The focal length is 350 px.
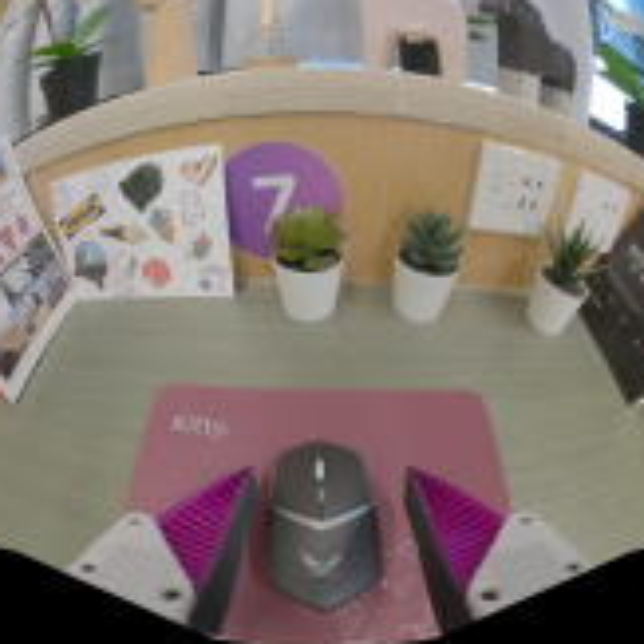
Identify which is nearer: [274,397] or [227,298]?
[274,397]

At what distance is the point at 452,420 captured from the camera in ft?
0.776

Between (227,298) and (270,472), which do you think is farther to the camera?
(227,298)

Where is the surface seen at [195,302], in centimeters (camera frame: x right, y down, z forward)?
(-13.0, -2.1, 33.9)

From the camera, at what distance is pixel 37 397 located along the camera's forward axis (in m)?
0.242

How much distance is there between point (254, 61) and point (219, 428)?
1.354 feet

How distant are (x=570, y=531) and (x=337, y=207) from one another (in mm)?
333

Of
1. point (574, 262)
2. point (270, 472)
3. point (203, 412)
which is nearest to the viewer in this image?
point (270, 472)

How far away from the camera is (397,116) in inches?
9.58

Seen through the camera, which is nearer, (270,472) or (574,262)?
(270,472)

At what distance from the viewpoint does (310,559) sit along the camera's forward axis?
0.139 m

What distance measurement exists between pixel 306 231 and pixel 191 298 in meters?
0.151

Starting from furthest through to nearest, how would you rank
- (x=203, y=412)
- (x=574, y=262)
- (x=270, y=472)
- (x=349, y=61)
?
1. (x=349, y=61)
2. (x=574, y=262)
3. (x=203, y=412)
4. (x=270, y=472)

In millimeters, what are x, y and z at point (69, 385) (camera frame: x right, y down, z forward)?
(-238, 56, 256)

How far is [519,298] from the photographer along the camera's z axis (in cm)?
34.9

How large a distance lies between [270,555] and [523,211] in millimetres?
347

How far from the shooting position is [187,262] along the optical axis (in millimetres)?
323

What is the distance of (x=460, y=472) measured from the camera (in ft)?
0.675

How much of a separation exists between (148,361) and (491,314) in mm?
336

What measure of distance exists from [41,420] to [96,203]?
0.219 meters

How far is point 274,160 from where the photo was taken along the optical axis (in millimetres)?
272

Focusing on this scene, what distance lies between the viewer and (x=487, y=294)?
13.79 inches

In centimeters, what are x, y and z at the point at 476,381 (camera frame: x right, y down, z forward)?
(12.8, 4.8, 26.5)
